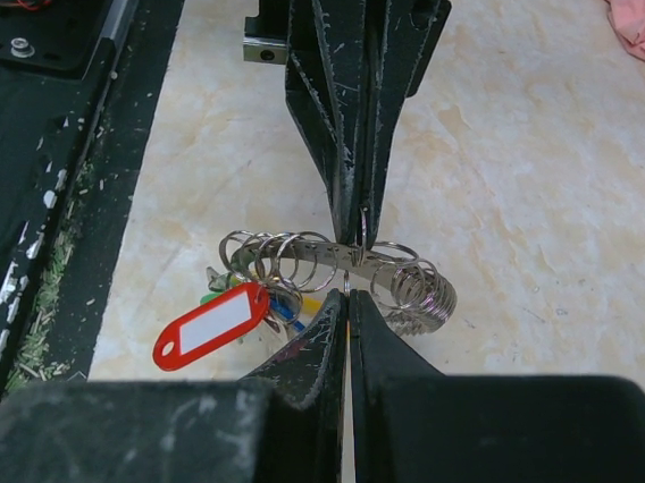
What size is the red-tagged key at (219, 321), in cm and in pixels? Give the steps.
Actual size ≈ 4.8 cm
Edge pixels: (154, 358), (267, 295)
Size in pixels = √((267 - 154)² + (358 - 295)²) = 129 px
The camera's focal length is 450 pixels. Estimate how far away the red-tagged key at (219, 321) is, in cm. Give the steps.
Distance from the camera = focal length · actual size / size in pixels = 450 · 4.8 / 129 = 16.7 cm
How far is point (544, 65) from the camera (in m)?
0.484
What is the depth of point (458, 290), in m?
0.320
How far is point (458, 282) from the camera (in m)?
0.323
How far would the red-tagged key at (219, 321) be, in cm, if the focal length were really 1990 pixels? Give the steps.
Distance from the camera = focal length · actual size / size in pixels = 1990 · 4.8 / 129 = 74.0 cm
